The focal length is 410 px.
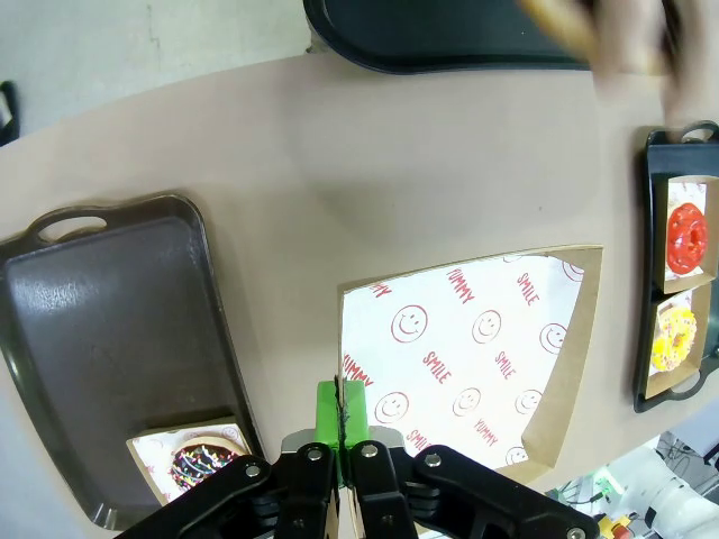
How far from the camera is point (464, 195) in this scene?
37.9 cm

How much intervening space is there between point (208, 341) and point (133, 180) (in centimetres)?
17.2

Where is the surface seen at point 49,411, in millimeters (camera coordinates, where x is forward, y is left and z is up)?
(367, 370, -164)

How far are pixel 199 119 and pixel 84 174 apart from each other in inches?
5.09

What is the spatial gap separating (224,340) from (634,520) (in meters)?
1.070

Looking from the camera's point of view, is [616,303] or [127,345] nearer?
[127,345]

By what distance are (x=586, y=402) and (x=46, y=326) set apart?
66.4cm

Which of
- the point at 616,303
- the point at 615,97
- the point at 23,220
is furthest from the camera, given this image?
the point at 616,303

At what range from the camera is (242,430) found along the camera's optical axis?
399 mm

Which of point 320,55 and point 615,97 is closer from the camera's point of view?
point 320,55

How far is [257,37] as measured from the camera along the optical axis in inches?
39.03

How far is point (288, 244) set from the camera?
1.205 feet

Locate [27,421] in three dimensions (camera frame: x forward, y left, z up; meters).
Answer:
(0.370, 0.424, -0.188)

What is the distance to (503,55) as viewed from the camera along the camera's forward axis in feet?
1.131

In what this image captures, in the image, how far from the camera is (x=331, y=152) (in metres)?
0.354

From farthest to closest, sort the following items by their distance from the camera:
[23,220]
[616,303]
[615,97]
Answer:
[616,303] → [615,97] → [23,220]

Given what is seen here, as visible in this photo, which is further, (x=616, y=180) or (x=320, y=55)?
(x=616, y=180)

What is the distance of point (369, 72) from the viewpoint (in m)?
0.341

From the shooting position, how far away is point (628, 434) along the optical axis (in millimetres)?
502

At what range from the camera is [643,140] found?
391mm

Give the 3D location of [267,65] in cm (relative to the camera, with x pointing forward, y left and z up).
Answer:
(32.8, 8.2, 18.9)

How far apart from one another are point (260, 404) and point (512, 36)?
460 mm

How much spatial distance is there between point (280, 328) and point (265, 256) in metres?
0.071
